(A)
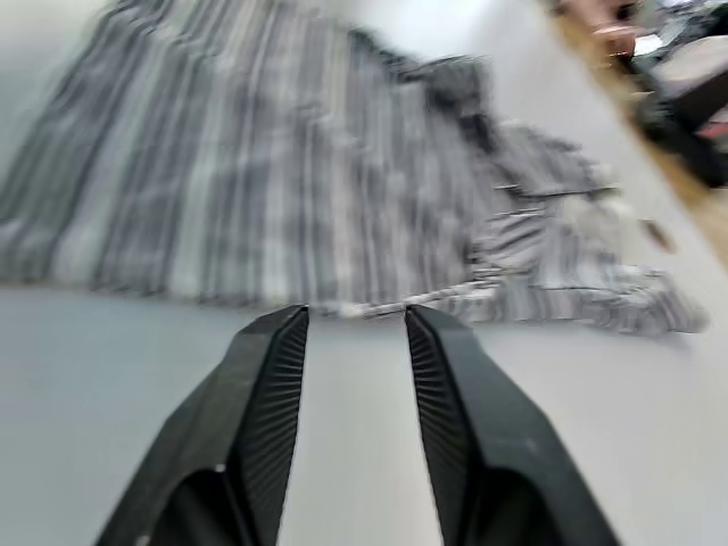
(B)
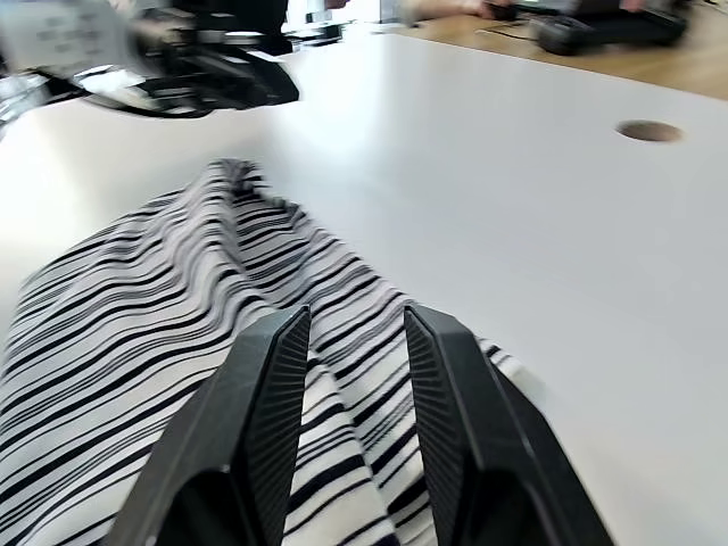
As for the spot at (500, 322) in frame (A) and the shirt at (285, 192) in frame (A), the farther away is the spot at (500, 322) in frame (A).
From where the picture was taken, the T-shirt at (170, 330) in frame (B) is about 177 millimetres away.
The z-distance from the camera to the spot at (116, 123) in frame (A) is 168 millimetres.
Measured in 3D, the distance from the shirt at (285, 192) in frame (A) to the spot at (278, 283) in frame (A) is 59 millimetres.
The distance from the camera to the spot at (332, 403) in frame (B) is 136 millimetres.
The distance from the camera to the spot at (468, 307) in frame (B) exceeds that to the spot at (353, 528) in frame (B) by 61 millimetres.
